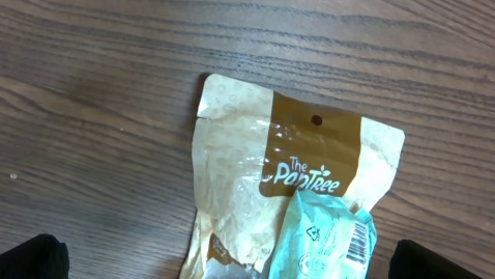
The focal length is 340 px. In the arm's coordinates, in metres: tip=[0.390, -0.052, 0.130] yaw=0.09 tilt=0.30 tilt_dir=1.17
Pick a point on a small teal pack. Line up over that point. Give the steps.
Small teal pack: pixel (322, 254)
Spot straight below the gripper: (198, 158)
Error right in the picture ≈ 0.072 m
Error up in the picture ≈ -0.055 m
Picture right, in the arm's axes = (cos(yaw), sin(yaw)) = (cos(0.09), sin(0.09)) = (0.996, 0.090)
Picture up, in the arm's axes = (-sin(yaw), cos(yaw)) = (-0.090, 0.996)
Move = error right × picture right + error up × picture up = 0.072 × (0.996, 0.090) + (-0.055) × (-0.090, 0.996) = (0.077, -0.048) m
New position = tip + move = (0.390, -0.052) + (0.077, -0.048) = (0.467, -0.100) m
Length of the move = √(0.077² + (-0.048)²) = 0.091 m
Lined up before the move (within 0.02 m)? 0.091 ≥ 0.02, so no
